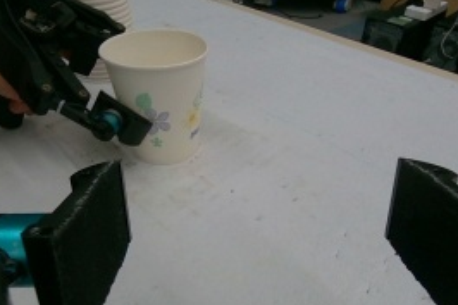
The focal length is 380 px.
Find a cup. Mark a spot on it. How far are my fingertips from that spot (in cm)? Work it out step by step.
Where the fingertips would meet: pixel (258, 224), depth ≈ 11.2 cm
Cup: pixel (159, 78), depth ≈ 23.7 cm
Ahead = object depth − fingertip depth = 23.7 − 11.2 = 12.5 cm
Right of the fingertips ≈ -5.3 cm
Down from the fingertips ≈ -8.6 cm
Straight-line distance = √(ahead² + right² + down²) = √(12.5² + (-5.3)² + (-8.6)²) = 16.1 cm
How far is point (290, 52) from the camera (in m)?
0.456
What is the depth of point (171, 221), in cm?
24.3
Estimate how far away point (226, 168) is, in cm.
28.6
